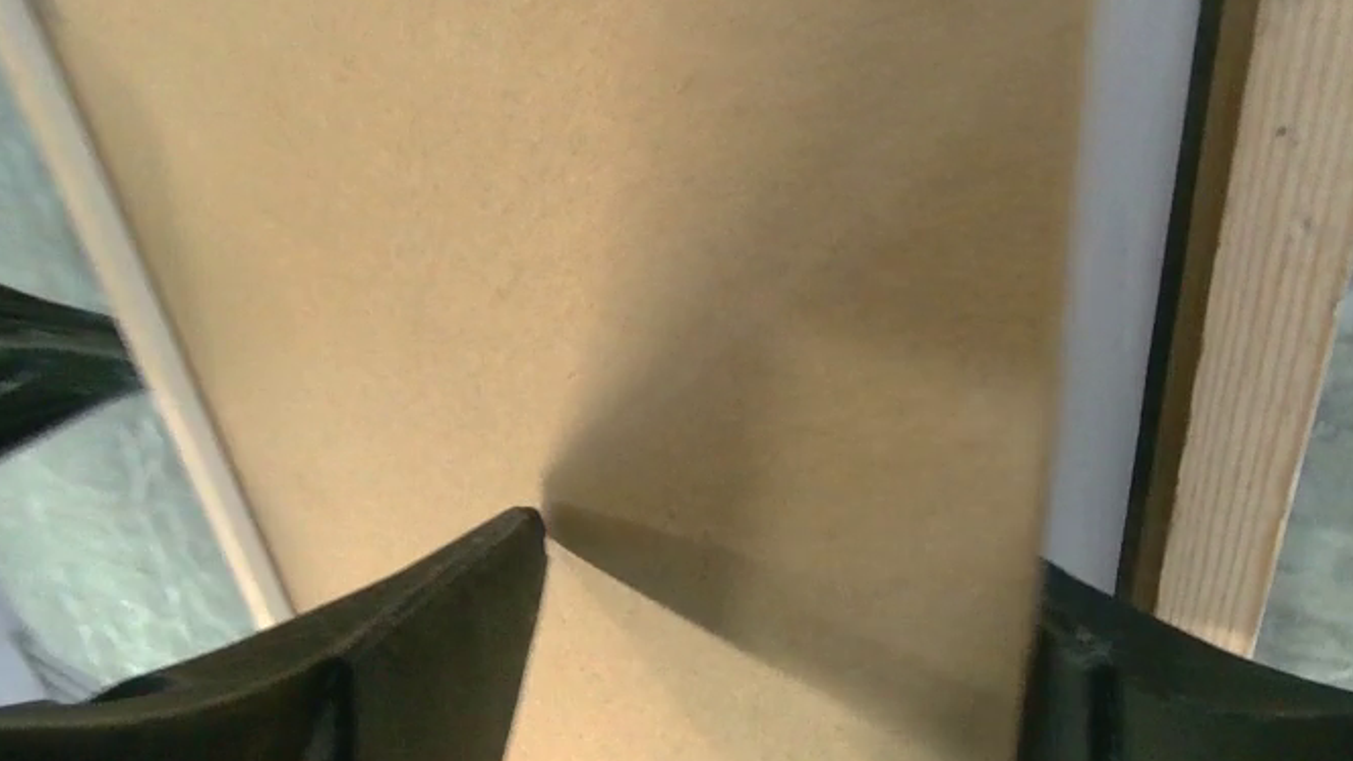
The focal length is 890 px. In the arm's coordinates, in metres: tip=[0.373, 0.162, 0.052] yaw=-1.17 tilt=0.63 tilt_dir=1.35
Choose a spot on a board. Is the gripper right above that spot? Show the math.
Board: pixel (672, 239)
Where the gripper would land: (744, 528)
Error right in the image ~ -0.004 m
Error up in the image ~ 0.053 m
Image right, in the arm's axes = (cos(yaw), sin(yaw)) = (cos(-1.17), sin(-1.17)) = (0.390, -0.921)
Image up, in the arm's axes = (-sin(yaw), cos(yaw)) = (0.921, 0.390)
Move = error right * image right + error up * image up = -0.004 * (0.390, -0.921) + 0.053 * (0.921, 0.390) = (0.047, 0.024) m
Goal = tip + move = (0.373, 0.162) + (0.047, 0.024) = (0.420, 0.186) m
Length of the move = sqrt(0.047**2 + 0.024**2) = 0.053 m
Lined up (within 0.02 m)? 0.053 >= 0.02, so no
